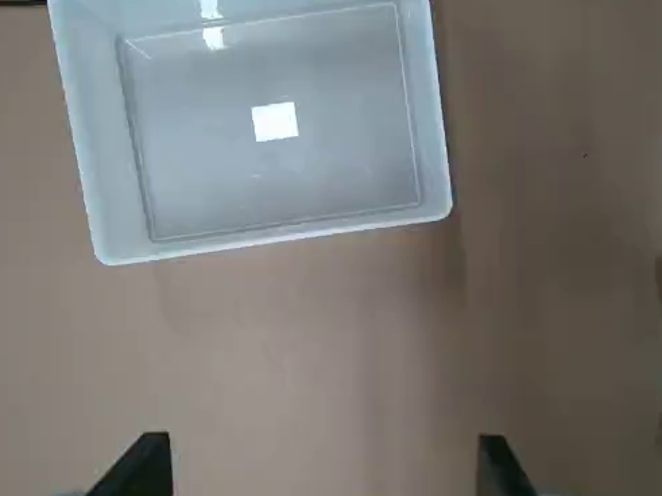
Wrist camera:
Is it the case that the point at (502, 309) is closer to the camera than the point at (91, 205)?
=> No.
Judging from the image, how far is the point at (502, 309) from the point at (91, 205)?
=> 42.1 cm.
Camera-to-point at (54, 139) range?
=> 57.0 cm.
From where this photo was taken, how far away is the point at (189, 61)?
=> 56.3 cm.
